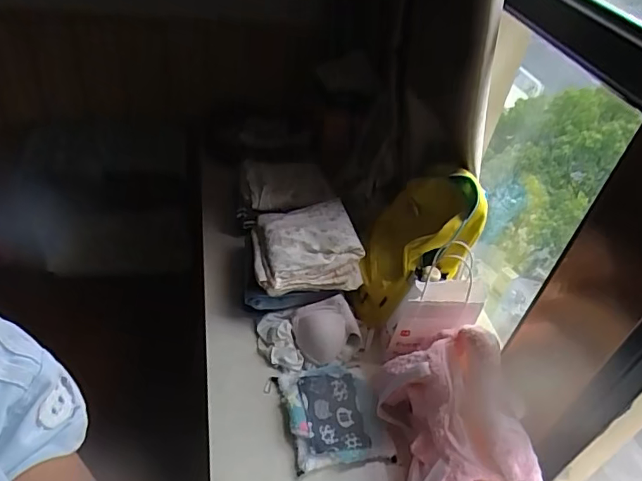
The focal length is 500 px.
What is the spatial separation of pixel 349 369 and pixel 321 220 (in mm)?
366

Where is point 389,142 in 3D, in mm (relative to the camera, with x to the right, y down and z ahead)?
(186, -269, 1391)

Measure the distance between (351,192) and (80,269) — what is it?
1.22 metres

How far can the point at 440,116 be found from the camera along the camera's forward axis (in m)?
1.22

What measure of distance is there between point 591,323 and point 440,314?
30.3 centimetres

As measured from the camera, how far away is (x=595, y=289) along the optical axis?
1136 mm

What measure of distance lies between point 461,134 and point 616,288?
0.48 metres

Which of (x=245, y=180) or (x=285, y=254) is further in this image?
(x=245, y=180)

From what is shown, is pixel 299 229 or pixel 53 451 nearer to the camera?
pixel 53 451

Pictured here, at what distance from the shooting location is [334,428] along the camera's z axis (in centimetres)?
99.6

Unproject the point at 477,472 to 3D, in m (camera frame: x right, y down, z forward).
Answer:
(0.258, 0.384, 0.833)

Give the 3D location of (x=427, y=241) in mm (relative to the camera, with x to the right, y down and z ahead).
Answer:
(231, 3, 1101)

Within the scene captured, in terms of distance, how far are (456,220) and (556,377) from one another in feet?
1.20

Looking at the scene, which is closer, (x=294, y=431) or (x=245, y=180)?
(x=294, y=431)

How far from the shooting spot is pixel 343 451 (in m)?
0.96

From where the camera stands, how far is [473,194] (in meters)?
1.09

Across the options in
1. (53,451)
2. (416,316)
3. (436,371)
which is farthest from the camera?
(416,316)

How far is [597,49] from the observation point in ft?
4.13

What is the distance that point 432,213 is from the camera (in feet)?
4.00

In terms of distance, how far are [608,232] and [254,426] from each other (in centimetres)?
80.5

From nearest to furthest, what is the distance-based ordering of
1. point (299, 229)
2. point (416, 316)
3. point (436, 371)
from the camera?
point (436, 371) → point (416, 316) → point (299, 229)

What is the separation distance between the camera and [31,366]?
311 millimetres

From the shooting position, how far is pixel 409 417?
3.517 ft
